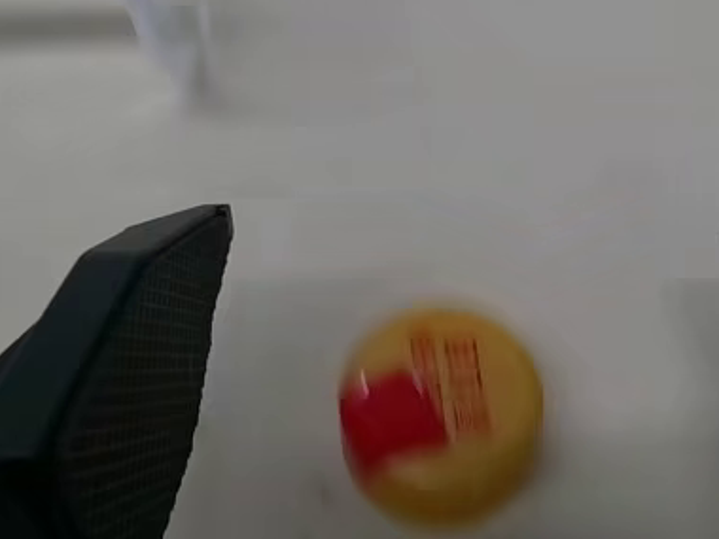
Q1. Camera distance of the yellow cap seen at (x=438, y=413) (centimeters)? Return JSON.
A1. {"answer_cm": 10.4}

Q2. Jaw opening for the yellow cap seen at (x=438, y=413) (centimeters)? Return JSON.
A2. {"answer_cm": 2.9}

